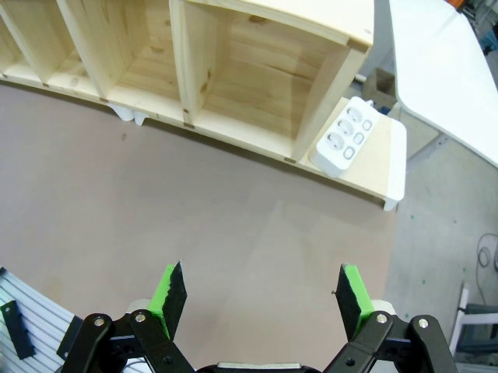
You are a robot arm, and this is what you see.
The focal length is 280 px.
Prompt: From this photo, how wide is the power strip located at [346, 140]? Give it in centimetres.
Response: 7.1 cm.

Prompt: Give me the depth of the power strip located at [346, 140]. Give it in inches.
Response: 19.2 in.

